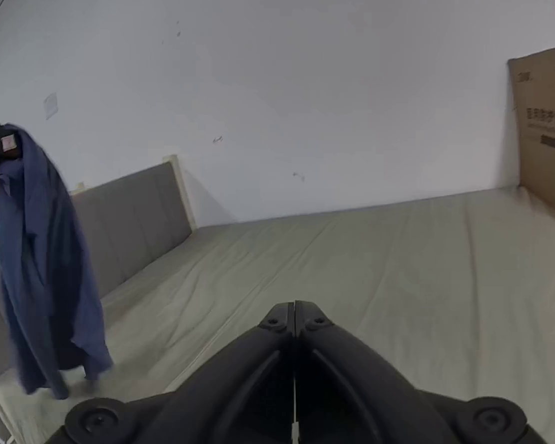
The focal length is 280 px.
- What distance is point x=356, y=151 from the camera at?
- The depth is 1058 mm.
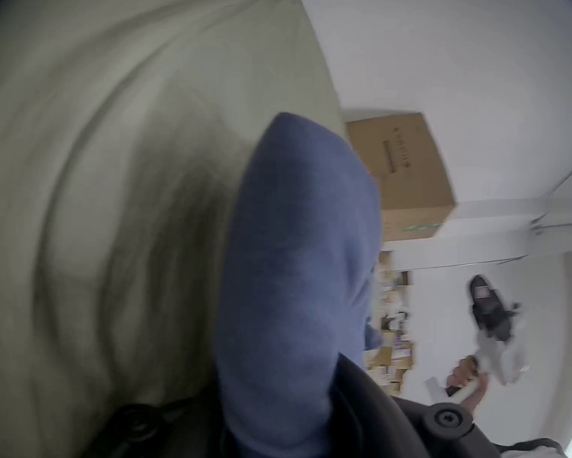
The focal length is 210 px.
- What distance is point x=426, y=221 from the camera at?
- The depth is 983 mm.
